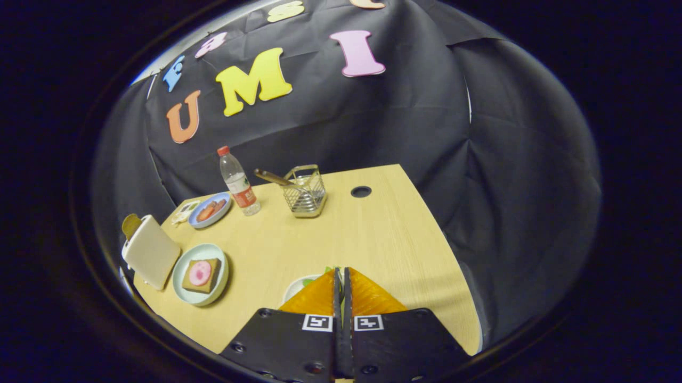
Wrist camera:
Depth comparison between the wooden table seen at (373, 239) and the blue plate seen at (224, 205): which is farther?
blue plate

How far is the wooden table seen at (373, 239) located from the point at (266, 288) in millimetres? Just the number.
231

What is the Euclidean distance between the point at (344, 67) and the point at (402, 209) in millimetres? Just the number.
626

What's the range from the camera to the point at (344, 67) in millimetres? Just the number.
477

